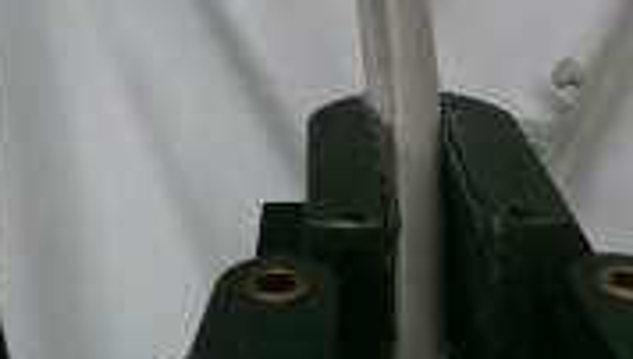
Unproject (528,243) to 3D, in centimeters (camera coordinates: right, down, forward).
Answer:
(2.0, 0.6, 7.5)

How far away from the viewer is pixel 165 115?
271 millimetres

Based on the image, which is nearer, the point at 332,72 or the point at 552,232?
the point at 552,232

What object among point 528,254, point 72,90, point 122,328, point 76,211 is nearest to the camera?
point 528,254

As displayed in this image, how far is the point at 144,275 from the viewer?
0.794 feet

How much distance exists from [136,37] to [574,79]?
6.26 inches

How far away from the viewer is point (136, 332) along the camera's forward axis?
0.233m

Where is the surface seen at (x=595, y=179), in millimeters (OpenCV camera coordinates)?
(86, 0, 236)

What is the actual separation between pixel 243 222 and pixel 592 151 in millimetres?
111

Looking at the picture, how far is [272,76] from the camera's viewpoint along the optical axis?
0.273 meters

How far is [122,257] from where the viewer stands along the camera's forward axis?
0.246 metres

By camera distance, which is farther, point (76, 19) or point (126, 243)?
point (76, 19)

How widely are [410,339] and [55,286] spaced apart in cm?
18.2

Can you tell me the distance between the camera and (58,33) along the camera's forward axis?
298 millimetres

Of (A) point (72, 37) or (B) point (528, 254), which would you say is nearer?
(B) point (528, 254)

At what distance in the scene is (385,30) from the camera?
3.95 inches

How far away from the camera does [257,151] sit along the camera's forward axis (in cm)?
25.8

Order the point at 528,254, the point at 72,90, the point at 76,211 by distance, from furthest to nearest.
the point at 72,90 → the point at 76,211 → the point at 528,254

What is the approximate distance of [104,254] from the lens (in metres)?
0.248

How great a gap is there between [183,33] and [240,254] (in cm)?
9.5

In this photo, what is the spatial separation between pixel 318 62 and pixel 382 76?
17.3cm

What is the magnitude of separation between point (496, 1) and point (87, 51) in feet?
0.503

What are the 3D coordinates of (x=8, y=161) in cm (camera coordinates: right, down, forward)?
(-10.7, -0.6, 27.1)
